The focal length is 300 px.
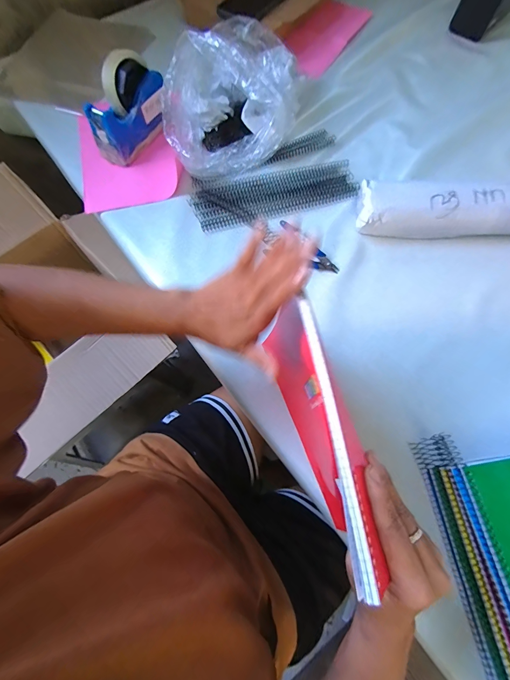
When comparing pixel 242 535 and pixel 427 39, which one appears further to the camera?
pixel 427 39

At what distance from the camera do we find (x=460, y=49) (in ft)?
2.21

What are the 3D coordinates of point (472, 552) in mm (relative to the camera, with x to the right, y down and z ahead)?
(236, 230, 330)

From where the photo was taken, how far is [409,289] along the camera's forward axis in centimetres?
47.1

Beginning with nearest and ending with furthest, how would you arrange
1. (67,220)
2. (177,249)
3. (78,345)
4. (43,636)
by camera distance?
(43,636), (177,249), (78,345), (67,220)

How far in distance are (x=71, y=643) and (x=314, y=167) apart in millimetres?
651

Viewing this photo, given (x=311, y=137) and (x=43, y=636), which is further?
(x=311, y=137)

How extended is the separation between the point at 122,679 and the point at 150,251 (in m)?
0.48

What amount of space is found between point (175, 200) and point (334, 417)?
18.50 inches

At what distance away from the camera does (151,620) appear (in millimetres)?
200

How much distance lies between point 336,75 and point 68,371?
78.9 centimetres

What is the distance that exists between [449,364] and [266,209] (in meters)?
0.38

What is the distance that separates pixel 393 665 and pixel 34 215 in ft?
2.92

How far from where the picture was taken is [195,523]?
0.32 metres

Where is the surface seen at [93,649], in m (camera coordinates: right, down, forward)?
(-0.087, 0.167, 0.164)

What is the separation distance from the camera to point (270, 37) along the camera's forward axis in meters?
0.51

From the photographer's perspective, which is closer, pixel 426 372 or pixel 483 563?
pixel 483 563

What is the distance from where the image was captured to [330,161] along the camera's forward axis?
1.832 feet

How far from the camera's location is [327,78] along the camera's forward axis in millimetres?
616

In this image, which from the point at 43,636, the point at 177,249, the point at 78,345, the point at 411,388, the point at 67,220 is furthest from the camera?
the point at 67,220

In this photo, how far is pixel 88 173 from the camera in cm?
53.9

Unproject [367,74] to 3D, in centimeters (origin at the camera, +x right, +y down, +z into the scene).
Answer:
(23.6, -55.4, 63.5)

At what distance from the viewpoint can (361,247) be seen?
499mm
